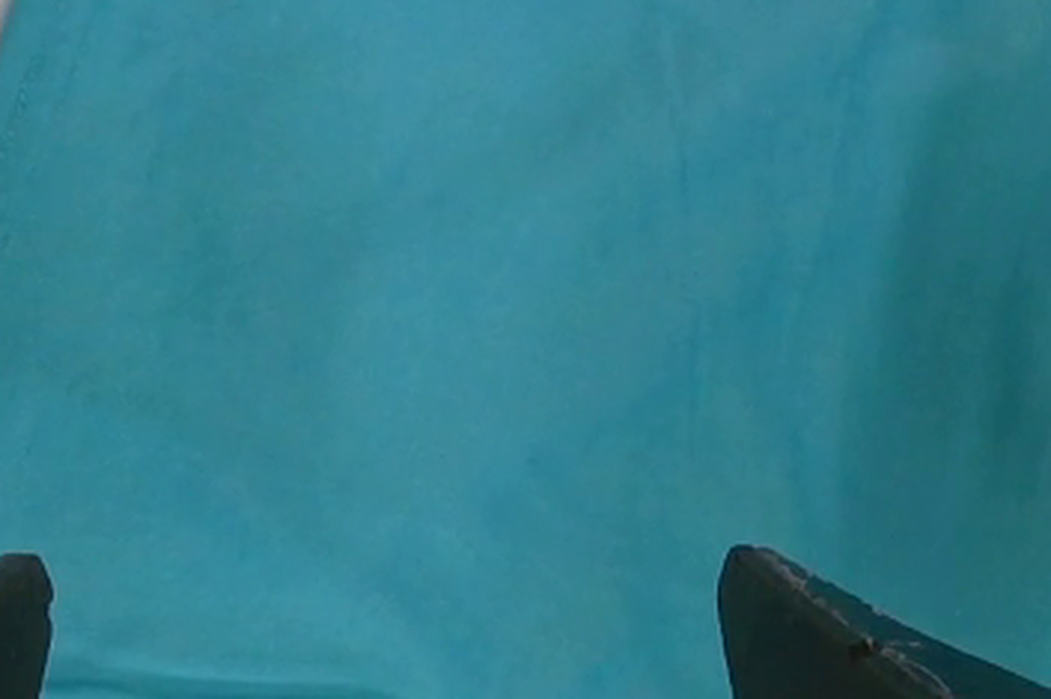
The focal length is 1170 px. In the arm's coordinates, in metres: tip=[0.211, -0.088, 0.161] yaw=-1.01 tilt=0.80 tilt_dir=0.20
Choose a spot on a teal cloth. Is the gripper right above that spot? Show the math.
Teal cloth: at (558, 156)
Spot straight below the gripper: (183, 428)
Gap right in the picture ≈ 0.104 m
Gap up in the picture ≈ 0.068 m
Picture right, in the arm's axes = (cos(yaw), sin(yaw)) = (cos(-1.01), sin(-1.01)) = (0.532, -0.847)
Picture up, in the arm's axes = (-sin(yaw), cos(yaw)) = (0.847, 0.532)
Move = gap right * picture right + gap up * picture up = 0.104 * (0.532, -0.847) + 0.068 * (0.847, 0.532) = (0.113, -0.052) m
Target = tip + move = (0.211, -0.088) + (0.113, -0.052) = (0.324, -0.140) m
Length of the move = sqrt(0.113^2 + (-0.052)^2) = 0.124 m
Lined up (within 0.02 m)? 0.124 >= 0.02, so no
